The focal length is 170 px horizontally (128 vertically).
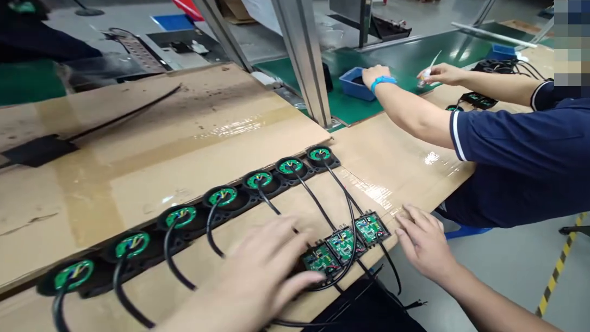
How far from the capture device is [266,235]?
9.11 inches

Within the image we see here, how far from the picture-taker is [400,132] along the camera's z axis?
419 mm

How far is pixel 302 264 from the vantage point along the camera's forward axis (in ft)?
1.005

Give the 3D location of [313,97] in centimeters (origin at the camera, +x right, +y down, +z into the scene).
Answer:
(4.0, -19.7, 39.6)

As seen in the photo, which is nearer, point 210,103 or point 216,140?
point 216,140

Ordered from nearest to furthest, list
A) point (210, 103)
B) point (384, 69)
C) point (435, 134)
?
1. point (435, 134)
2. point (384, 69)
3. point (210, 103)

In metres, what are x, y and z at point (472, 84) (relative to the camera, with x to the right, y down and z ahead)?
(0.500, -0.334, 0.360)

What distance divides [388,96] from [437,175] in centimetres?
27.2

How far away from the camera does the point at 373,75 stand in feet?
1.354

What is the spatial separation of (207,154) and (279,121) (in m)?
0.175

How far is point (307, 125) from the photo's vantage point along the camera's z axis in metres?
0.448

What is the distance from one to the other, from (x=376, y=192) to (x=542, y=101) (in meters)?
0.577

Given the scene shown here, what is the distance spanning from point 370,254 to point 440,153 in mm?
367

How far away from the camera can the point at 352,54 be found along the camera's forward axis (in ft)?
2.516

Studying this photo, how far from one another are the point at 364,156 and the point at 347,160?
48mm

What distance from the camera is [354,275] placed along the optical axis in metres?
0.269

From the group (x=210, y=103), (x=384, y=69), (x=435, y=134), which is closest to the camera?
(x=435, y=134)

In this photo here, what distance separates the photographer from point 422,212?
0.259 meters

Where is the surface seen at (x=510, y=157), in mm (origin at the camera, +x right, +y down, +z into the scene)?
(330, -22, 165)

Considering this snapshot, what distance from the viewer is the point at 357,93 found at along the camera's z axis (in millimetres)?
520

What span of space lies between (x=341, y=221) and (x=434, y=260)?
7.20 inches

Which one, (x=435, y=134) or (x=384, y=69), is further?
(x=384, y=69)
